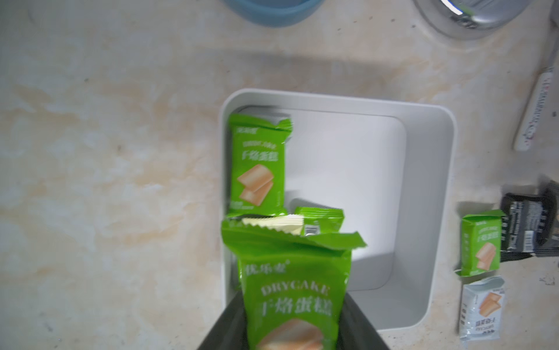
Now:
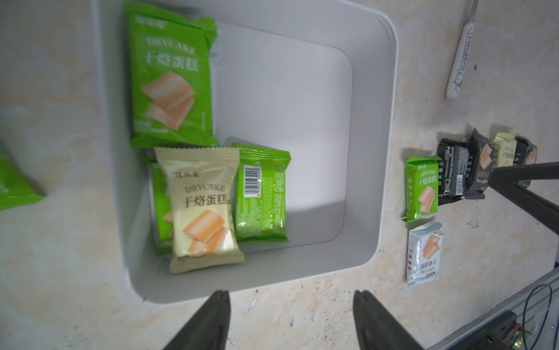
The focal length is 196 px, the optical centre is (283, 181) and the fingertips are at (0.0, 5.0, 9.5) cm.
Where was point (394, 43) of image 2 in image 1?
[452, 127]
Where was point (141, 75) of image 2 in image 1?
[238, 168]
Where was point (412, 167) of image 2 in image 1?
[469, 223]
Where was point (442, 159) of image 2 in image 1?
[506, 214]
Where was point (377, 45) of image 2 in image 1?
[433, 124]
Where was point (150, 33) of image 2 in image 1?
[246, 138]
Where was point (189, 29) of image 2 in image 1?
[273, 131]
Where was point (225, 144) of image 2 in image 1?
[291, 206]
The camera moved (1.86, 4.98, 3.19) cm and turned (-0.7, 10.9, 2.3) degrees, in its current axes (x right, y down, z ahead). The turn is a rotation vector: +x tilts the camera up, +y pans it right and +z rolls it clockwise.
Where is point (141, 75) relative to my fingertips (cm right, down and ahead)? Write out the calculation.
Match in image 1: (238, 168)
Lens distortion: small
Without the rotation = (238, 168) rotated by (0.7, -10.9, -2.3) degrees = (196, 167)
Shift in y = 167 - 75 = 92 px
Pixels from centre = 167 - 181 = -14 px
Depth = (focal length · move down - pixels from centre · move ahead) / shift = (196 · 4.98 - (-14) · 3.19) / 92 = (976.08 - (-44.66)) / 92 = 1020.74 / 92 = 11.1 cm
Right of the camera ≈ -8.1 cm
Down from the camera ≈ -5.6 cm
From the fingertips = (right, down, depth) - fingertips = (-8.1, -5.6, 11.1) - (0.0, 5.0, 9.5) = (-8.1, -10.6, 1.6) cm
Is that point where the fingertips would close? no
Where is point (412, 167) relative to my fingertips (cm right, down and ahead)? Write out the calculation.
Match in image 1: (469, 223)
Lens distortion: small, but non-square pixels can throw off triangulation
Depth by eye ≈ 22.4 cm
Right of the camera = (x - centre x) · depth / focal length = (412 - 283) · 22.4 / 196 = 14.7 cm
Down from the camera = (y - centre y) · depth / focal length = (167 - 181) · 22.4 / 196 = -1.6 cm
From the fingertips = (right, down, depth) - fingertips = (14.7, -1.6, 22.4) - (0.0, 5.0, 9.5) = (14.7, -6.6, 12.9) cm
Is that point where the fingertips would close? no
